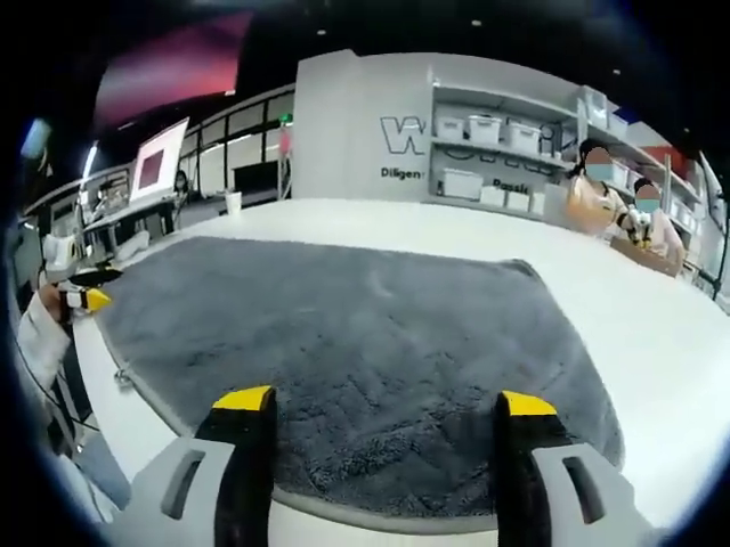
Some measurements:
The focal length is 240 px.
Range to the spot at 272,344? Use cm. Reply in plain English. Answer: Roughly 16.0 cm from the viewpoint.
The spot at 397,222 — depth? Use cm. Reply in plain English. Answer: Looks like 59.0 cm.
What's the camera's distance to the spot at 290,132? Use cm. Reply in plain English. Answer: Around 251.8 cm.
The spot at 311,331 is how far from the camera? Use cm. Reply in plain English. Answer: 17.9 cm or so.
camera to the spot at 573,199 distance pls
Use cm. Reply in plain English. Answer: The spot at 573,199 sits about 94.0 cm away.
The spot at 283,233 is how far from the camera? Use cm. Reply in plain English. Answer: Depth: 48.2 cm.
